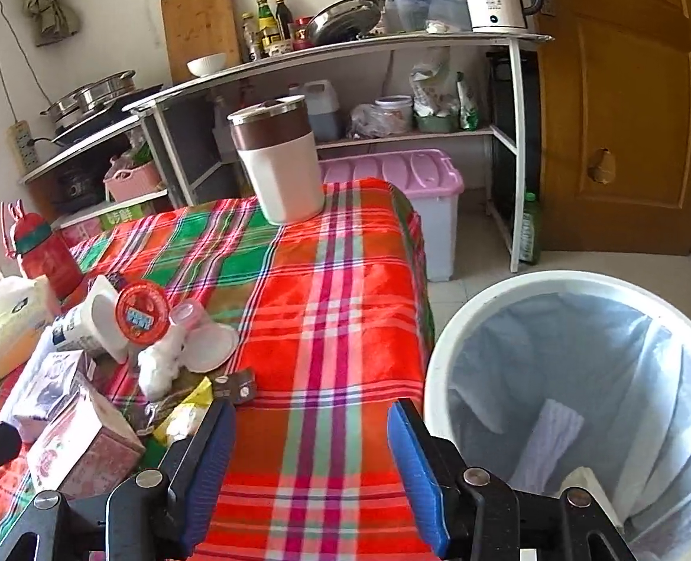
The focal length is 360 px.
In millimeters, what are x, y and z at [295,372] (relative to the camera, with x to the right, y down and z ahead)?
(-31, 58, 223)

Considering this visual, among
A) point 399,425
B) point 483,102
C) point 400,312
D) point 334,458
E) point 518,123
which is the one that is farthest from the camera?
point 483,102

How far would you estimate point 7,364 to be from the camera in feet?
0.844

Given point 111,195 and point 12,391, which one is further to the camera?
point 111,195

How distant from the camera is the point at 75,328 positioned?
0.233 meters

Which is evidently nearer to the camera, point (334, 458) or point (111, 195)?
point (334, 458)

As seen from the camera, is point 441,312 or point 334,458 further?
point 441,312

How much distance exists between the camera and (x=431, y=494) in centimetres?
6.9

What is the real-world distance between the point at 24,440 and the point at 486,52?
148.6cm

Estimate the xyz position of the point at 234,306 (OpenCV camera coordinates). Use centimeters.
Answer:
(-9.1, 2.1, 28.8)

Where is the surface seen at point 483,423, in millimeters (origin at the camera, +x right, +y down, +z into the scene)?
(112, 109, 258)

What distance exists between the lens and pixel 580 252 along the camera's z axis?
1.104 metres

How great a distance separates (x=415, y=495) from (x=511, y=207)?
122.0 cm

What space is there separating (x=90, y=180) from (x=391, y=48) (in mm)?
1144

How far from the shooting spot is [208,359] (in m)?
0.240

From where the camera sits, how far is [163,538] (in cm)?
5.2

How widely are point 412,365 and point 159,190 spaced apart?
1.058m

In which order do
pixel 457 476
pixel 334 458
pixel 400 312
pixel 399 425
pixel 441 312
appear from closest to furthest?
1. pixel 457 476
2. pixel 399 425
3. pixel 334 458
4. pixel 400 312
5. pixel 441 312

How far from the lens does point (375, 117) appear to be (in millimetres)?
1099

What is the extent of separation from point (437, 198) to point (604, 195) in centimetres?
64.7

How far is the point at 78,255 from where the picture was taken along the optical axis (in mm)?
478

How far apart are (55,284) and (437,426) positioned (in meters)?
0.473

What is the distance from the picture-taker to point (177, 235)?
0.442m
